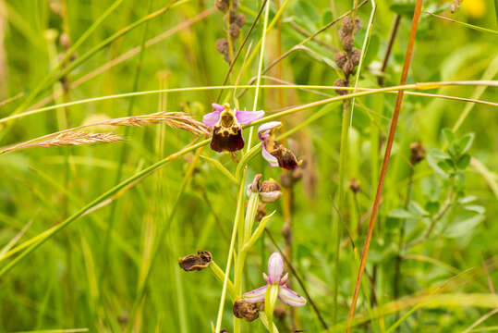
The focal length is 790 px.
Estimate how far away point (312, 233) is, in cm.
49.9
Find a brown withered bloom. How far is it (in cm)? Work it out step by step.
Position in the image: (275, 148)
Endpoints: (261, 125), (289, 169)
Size in the image = √((289 − 261)² + (169 − 125)²) = 52 px
Actual size ≈ 2.0 cm
Depth = focal length × actual size / size in the image = 790 × 2.0 / 52 = 30.4 cm
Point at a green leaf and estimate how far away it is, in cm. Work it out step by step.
Position in the image: (464, 227)
Endpoints: (444, 235), (484, 216)
Size in the image = √((484 − 444)² + (235 − 216)²) = 44 px
Actual size ≈ 2.2 cm
Depth = focal length × actual size / size in the image = 790 × 2.2 / 44 = 39.5 cm
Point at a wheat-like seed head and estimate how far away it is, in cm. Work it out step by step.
Position in the image: (76, 140)
Endpoints: (18, 147), (122, 138)
Size in the image = √((122 − 18)² + (147 − 138)²) = 104 px
Actual size ≈ 4.0 cm
Depth = focal length × actual size / size in the image = 790 × 4.0 / 104 = 30.4 cm
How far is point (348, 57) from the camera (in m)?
0.347
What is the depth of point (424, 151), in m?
0.410
